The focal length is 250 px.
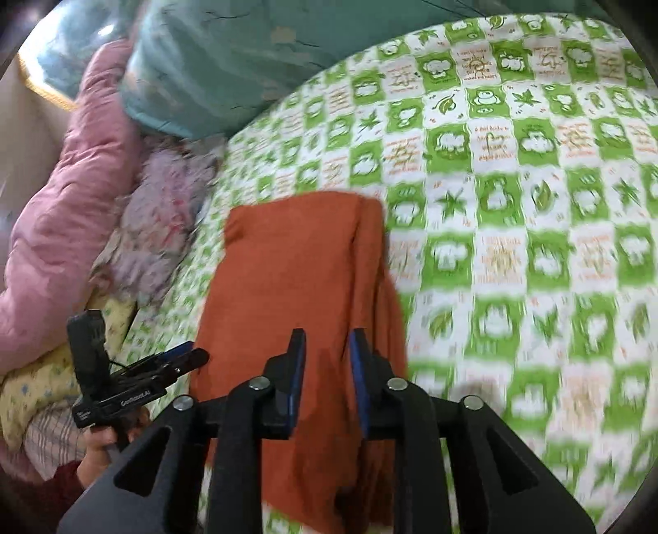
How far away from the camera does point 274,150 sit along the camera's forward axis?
325mm

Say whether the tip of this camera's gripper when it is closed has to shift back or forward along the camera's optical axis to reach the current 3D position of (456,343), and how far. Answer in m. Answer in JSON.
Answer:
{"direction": "forward", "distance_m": 0.021}

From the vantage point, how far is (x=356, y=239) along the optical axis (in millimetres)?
194

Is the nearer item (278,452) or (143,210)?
(278,452)

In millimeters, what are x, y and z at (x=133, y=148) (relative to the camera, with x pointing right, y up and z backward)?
(-472, 300, -430)

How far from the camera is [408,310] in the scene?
179 millimetres

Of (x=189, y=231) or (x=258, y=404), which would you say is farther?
(x=189, y=231)

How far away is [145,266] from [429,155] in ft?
1.886

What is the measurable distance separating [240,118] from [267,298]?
35.9 cm

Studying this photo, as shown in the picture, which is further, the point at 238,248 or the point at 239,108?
the point at 239,108

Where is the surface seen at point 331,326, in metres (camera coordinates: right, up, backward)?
(0.004, -0.040, -0.176)

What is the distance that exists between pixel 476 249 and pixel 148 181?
63.0cm

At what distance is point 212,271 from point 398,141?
13.06 inches

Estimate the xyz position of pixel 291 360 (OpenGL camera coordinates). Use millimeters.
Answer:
(-14, -36, -96)

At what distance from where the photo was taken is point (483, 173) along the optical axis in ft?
0.530

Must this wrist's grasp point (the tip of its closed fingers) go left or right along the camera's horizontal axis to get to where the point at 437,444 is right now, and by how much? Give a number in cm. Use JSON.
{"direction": "right", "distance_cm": 2.8}

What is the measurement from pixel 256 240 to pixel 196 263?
24.9cm

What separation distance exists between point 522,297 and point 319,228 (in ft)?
0.559

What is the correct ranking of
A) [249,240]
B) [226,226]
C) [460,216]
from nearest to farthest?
[460,216] < [249,240] < [226,226]

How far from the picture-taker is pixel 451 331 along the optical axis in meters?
0.155

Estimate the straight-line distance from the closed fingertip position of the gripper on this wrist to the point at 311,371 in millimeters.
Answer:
52

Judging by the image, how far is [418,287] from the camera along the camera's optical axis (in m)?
0.180

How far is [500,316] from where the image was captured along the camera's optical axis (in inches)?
5.49

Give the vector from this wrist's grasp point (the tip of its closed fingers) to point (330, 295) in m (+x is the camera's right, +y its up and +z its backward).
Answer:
(0.002, 0.018, -0.058)

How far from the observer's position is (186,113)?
14.92 inches

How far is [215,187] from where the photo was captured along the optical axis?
45.0 centimetres

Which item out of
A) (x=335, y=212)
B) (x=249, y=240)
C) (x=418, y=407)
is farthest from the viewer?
(x=249, y=240)
